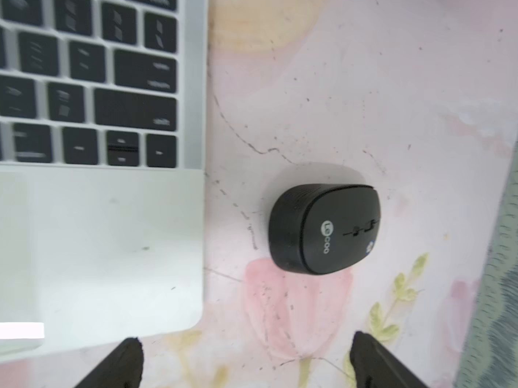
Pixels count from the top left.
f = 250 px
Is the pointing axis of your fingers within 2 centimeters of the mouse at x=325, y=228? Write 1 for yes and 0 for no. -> 0
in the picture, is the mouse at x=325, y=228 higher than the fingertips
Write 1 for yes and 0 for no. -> 1.
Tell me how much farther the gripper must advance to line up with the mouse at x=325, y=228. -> The mouse at x=325, y=228: 0.077 meters.
